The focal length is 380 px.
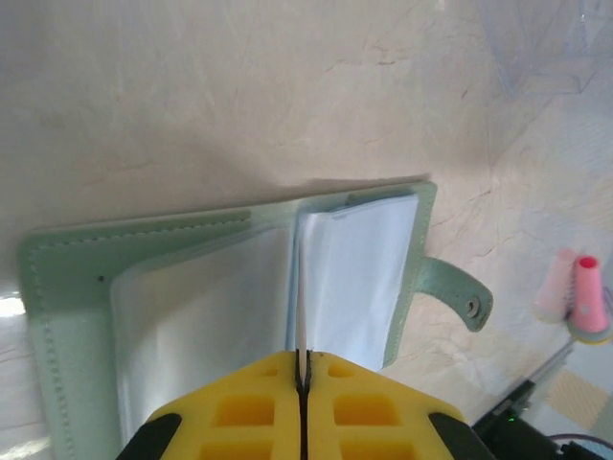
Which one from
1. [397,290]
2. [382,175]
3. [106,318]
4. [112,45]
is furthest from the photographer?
[397,290]

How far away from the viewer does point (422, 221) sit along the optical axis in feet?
0.60

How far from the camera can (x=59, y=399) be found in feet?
0.34

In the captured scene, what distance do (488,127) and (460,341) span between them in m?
0.17

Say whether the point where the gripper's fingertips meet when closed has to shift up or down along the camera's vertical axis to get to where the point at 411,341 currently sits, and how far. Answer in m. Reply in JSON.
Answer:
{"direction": "down", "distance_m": 0.033}

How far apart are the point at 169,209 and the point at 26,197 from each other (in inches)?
1.26

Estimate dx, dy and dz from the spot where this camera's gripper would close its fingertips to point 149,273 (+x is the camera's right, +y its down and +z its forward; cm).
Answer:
(-4.3, -2.3, 1.1)

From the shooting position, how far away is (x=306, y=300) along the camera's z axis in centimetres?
14.4

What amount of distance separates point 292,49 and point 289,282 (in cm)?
7.7

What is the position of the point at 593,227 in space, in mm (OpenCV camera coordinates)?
(331, -4, 422)

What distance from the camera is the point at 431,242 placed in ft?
0.66

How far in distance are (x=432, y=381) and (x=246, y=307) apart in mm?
215

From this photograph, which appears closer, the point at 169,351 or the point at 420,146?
the point at 169,351

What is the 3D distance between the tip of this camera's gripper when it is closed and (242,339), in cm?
4.5

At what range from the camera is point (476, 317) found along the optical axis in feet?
0.56

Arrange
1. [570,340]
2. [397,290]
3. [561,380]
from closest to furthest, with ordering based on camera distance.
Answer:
1. [397,290]
2. [570,340]
3. [561,380]

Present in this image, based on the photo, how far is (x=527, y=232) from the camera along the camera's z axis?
0.29 metres

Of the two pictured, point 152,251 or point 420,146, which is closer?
point 152,251

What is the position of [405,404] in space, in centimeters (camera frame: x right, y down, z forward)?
(1.8, 3.0, 6.4)

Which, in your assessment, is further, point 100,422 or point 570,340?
point 570,340

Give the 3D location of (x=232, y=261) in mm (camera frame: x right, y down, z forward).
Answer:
(-22, 9, 119)

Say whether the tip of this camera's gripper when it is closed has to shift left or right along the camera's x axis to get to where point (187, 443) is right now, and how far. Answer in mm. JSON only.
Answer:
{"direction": "left", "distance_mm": 17}

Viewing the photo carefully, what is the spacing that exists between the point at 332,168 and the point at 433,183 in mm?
68

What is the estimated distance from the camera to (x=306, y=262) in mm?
138

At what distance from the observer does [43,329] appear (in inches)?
3.65

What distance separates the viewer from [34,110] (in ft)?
0.25
